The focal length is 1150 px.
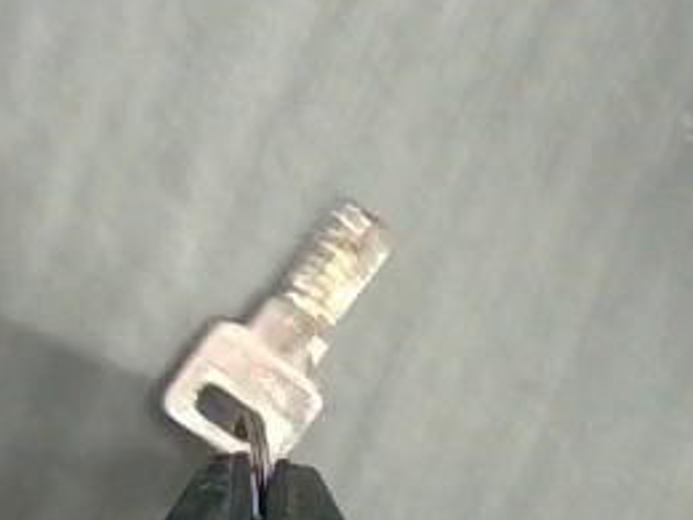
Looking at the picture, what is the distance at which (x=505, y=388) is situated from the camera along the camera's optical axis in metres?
0.183

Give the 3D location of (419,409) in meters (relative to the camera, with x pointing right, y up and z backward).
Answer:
(0.011, -0.023, -0.177)

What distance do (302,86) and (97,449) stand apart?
0.058 meters

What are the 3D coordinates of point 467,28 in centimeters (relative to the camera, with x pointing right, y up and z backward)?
(1.7, 3.3, -17.1)

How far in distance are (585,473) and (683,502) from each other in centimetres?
2.2

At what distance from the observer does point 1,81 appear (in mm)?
145

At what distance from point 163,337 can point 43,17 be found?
1.77 inches

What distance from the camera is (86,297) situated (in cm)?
15.3

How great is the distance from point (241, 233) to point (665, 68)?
7.4 centimetres

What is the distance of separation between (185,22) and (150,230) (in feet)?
0.091

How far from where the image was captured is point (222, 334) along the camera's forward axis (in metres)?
0.160

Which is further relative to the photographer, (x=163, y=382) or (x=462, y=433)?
(x=462, y=433)

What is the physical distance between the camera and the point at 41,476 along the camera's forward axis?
154mm

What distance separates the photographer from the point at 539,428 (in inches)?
7.33

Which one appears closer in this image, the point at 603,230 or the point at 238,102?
the point at 238,102

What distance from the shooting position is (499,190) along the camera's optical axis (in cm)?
17.7

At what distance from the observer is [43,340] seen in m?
0.151

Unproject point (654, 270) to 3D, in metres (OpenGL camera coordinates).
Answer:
(0.050, -0.002, -0.191)

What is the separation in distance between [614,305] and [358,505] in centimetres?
5.3

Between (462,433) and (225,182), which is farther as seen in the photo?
(462,433)

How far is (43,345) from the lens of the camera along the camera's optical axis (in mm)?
151
